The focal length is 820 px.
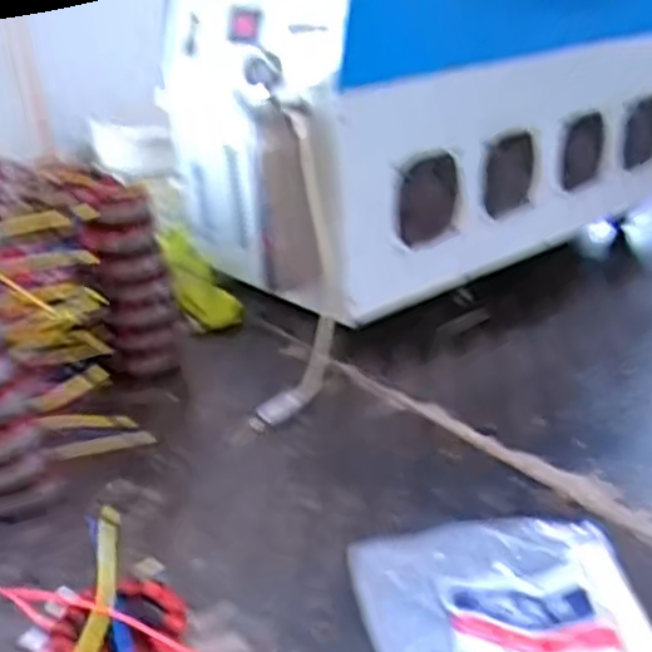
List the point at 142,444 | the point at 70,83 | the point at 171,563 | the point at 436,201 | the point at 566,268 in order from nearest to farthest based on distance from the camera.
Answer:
the point at 171,563
the point at 142,444
the point at 436,201
the point at 566,268
the point at 70,83

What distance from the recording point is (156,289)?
97.2 centimetres

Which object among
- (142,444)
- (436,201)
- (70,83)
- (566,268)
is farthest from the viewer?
(70,83)

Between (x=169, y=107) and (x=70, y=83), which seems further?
(x=70, y=83)

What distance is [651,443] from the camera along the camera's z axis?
818 millimetres

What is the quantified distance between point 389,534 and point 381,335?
0.411 meters

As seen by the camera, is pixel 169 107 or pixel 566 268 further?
pixel 566 268

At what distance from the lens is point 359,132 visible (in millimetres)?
920

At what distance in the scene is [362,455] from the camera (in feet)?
2.667

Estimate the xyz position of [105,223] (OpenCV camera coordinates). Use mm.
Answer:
(-242, -112, 914)

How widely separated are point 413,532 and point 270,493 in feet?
0.472

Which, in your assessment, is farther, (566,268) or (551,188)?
(566,268)

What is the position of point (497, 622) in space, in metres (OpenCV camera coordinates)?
(0.118, 0.204, 0.557)

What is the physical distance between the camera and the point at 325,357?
0.933 meters

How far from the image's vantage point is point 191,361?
3.545 ft

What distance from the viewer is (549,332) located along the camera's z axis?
3.473 ft

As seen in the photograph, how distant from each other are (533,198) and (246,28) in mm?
453

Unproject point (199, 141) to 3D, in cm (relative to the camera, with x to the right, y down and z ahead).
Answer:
(-17.0, -24.9, 112.2)

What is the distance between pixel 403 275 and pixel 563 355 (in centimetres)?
22.0

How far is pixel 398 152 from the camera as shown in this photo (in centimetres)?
96.3

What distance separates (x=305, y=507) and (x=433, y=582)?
164mm

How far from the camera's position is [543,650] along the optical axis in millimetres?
538

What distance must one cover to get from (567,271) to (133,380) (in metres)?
0.699
